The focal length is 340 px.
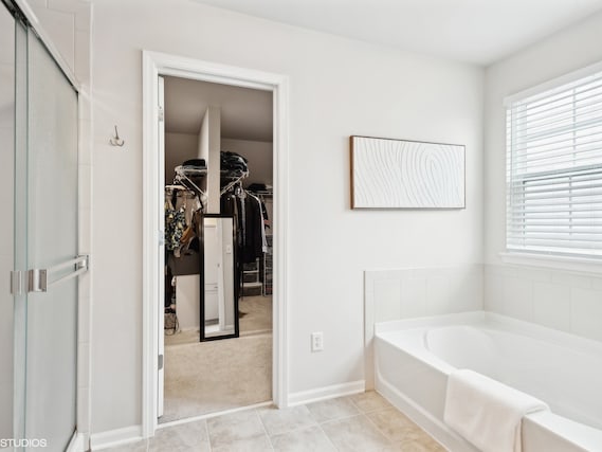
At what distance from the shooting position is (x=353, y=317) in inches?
91.3

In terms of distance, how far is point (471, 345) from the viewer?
239 cm

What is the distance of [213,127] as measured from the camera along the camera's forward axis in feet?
11.5

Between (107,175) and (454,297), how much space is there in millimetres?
2493

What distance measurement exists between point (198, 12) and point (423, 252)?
213cm

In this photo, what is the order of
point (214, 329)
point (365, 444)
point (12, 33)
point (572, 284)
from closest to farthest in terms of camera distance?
point (12, 33), point (365, 444), point (572, 284), point (214, 329)

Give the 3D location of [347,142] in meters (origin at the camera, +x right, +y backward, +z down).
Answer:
(0.31, -2.28, -0.56)

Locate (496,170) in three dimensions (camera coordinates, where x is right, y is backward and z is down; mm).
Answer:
(1516, -2664, -426)

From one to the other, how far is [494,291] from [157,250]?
2470mm

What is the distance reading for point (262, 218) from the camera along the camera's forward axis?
4.21 m

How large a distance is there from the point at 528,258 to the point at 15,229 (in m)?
2.87

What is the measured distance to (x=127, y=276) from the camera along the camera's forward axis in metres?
1.81

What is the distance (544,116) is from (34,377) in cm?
311

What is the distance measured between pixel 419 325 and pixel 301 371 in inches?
36.9

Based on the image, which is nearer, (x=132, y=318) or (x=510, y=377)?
(x=132, y=318)

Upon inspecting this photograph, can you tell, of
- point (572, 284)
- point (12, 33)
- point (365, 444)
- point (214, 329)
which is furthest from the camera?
point (214, 329)

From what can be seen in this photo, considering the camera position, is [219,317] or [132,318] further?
[219,317]

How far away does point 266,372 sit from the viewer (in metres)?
2.62

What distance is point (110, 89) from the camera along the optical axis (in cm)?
177

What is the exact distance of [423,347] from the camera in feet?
7.00

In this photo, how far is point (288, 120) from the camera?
2111 millimetres

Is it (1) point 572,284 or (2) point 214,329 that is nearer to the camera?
(1) point 572,284

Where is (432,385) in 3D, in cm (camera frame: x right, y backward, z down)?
(69, -182, 85)
